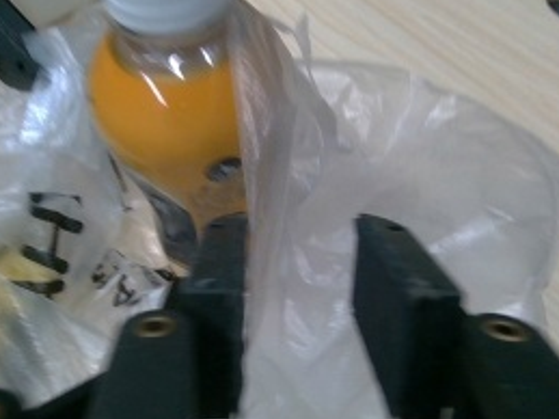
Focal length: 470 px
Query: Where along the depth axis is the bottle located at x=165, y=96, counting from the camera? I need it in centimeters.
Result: around 11.8 cm
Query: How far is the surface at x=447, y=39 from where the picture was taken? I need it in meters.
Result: around 0.316 m
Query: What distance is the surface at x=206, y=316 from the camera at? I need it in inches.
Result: around 2.9 in
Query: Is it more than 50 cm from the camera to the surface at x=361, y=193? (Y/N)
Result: N
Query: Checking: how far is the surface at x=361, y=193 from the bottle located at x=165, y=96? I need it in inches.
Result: around 5.6 in
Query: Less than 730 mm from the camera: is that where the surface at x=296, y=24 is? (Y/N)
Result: Y
